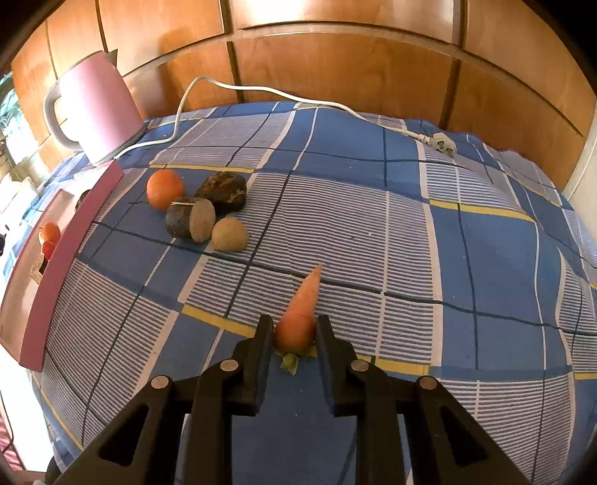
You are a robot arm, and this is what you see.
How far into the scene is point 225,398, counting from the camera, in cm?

6 centimeters

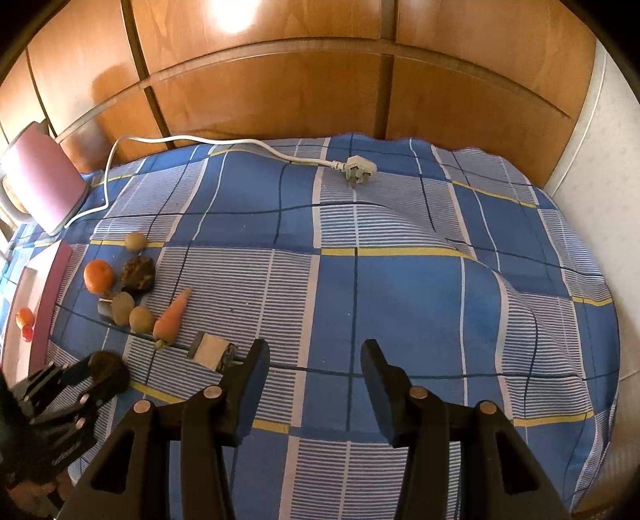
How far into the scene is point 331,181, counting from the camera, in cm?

25 centimeters

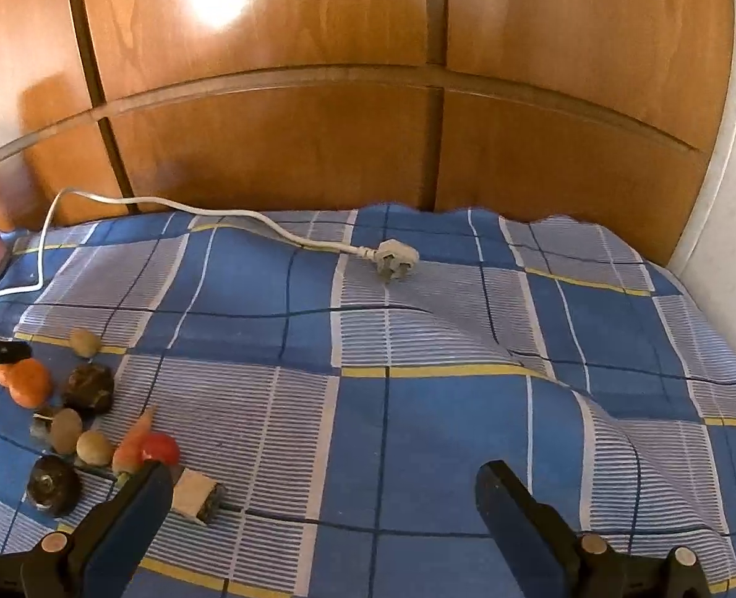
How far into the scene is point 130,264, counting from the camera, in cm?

35 centimeters

